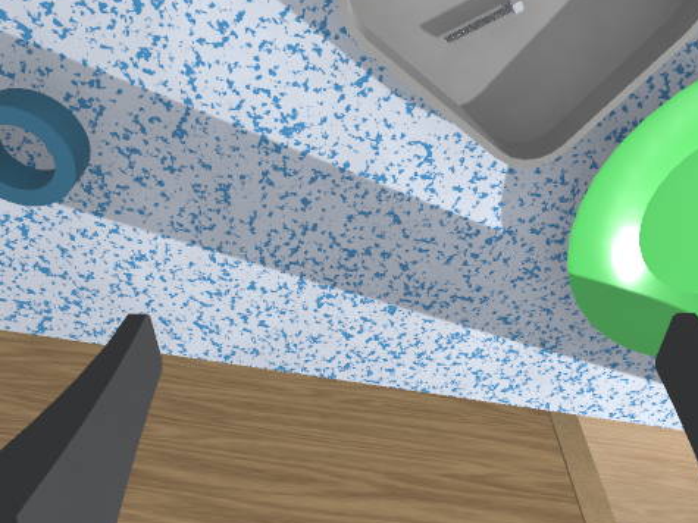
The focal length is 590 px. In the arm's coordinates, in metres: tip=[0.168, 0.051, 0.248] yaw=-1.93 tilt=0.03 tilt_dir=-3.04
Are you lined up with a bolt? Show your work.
Bolt: at (490, 18)
Where the gripper would land: (380, 52)
Gap right in the picture ≈ 0.044 m
Gap up in the picture ≈ 0.017 m
Picture right, in the arm's axes = (cos(yaw), sin(yaw)) = (cos(-1.93), sin(-1.93)) = (-0.352, -0.936)
Picture up, in the arm's axes = (-sin(yaw), cos(yaw)) = (0.936, -0.352)
Move = gap right × picture right + gap up × picture up = 0.044 × (-0.352, -0.936) + 0.017 × (0.936, -0.352) = (0.000, -0.047) m
New position = tip + move = (0.168, 0.051) + (0.000, -0.047) = (0.168, 0.004) m
Distance to move = √(0.000² + (-0.047)²) = 0.047 m
Lined up (within 0.02 m)? 0.047 ≥ 0.02, so no
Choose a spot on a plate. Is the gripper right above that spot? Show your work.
Plate: at (673, 221)
Where the gripper would land: (380, 52)
Gap right in the picture ≈ 0.154 m
Gap up in the picture ≈ -0.086 m
Picture right, in the arm's axes = (cos(yaw), sin(yaw)) = (cos(-1.93), sin(-1.93)) = (-0.352, -0.936)
Picture up, in the arm's axes = (-sin(yaw), cos(yaw)) = (0.936, -0.352)
Move = gap right × picture right + gap up × picture up = 0.154 × (-0.352, -0.936) + (-0.086) × (0.936, -0.352) = (-0.135, -0.114) m
New position = tip + move = (0.168, 0.051) + (-0.135, -0.114) = (0.033, -0.063) m
Distance to move = √((-0.135)² + (-0.114)²) = 0.177 m
Lined up (within 0.02 m)? 0.177 ≥ 0.02, so no
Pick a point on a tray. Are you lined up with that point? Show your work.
Tray: at (526, 55)
Where the gripper would land: (380, 52)
Gap right in the picture ≈ 0.063 m
Gap up in the picture ≈ 0.000 m
Picture right, in the arm's axes = (cos(yaw), sin(yaw)) = (cos(-1.93), sin(-1.93)) = (-0.352, -0.936)
Picture up, in the arm's axes = (-sin(yaw), cos(yaw)) = (0.936, -0.352)
Move = gap right × picture right + gap up × picture up = 0.063 × (-0.352, -0.936) + 0.000 × (0.936, -0.352) = (-0.022, -0.059) m
New position = tip + move = (0.168, 0.051) + (-0.022, -0.059) = (0.146, -0.008) m
Distance to move = √((-0.022)² + (-0.059)²) = 0.063 m
Lined up (within 0.02 m)? 0.063 ≥ 0.02, so no
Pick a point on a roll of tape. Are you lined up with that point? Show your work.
Roll of tape: at (56, 135)
Where the gripper would land: (380, 52)
Gap right in the picture ≈ -0.140 m
Gap up in the picture ≈ -0.030 m
Picture right, in the arm's axes = (cos(yaw), sin(yaw)) = (cos(-1.93), sin(-1.93)) = (-0.352, -0.936)
Picture up, in the arm's axes = (-sin(yaw), cos(yaw)) = (0.936, -0.352)
Move = gap right × picture right + gap up × picture up = -0.140 × (-0.352, -0.936) + (-0.030) × (0.936, -0.352) = (0.021, 0.142) m
New position = tip + move = (0.168, 0.051) + (0.021, 0.142) = (0.189, 0.193) m
Distance to move = √(0.021² + 0.142²) = 0.144 m
Lined up (within 0.02 m)? 0.144 ≥ 0.02, so no
